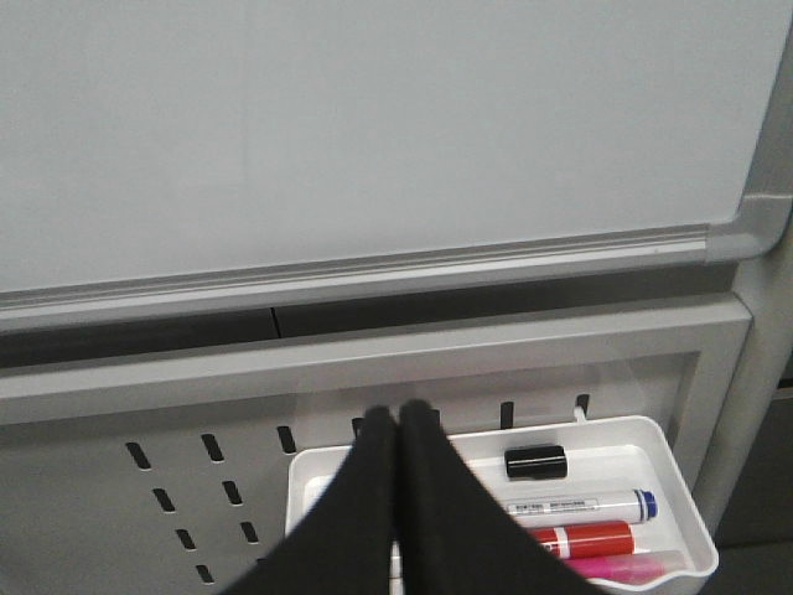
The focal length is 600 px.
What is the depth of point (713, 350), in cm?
29.7
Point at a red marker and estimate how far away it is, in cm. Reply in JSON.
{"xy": [592, 542], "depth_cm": 29.1}
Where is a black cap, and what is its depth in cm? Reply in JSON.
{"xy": [535, 464], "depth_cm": 33.0}
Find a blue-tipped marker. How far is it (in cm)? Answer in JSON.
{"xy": [582, 505], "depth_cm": 30.8}
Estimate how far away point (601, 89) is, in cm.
21.9
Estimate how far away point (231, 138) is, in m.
0.220
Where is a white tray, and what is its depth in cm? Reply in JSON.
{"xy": [675, 490], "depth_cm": 30.2}
